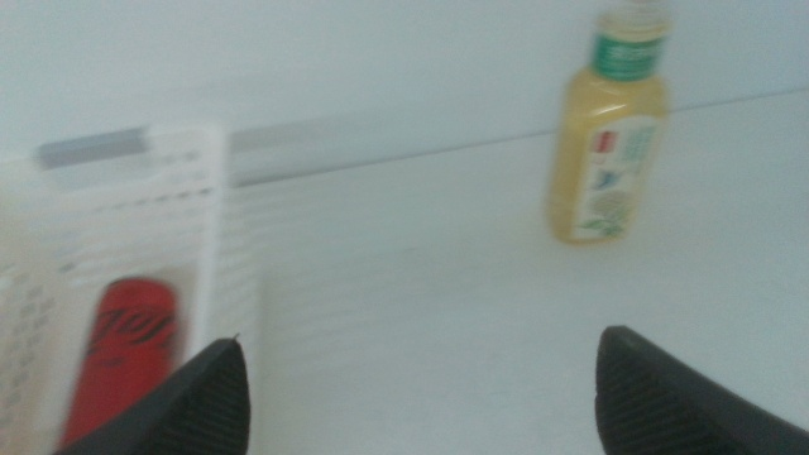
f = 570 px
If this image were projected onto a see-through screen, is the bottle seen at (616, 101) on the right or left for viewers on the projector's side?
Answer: right
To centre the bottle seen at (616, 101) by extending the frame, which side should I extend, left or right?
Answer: right
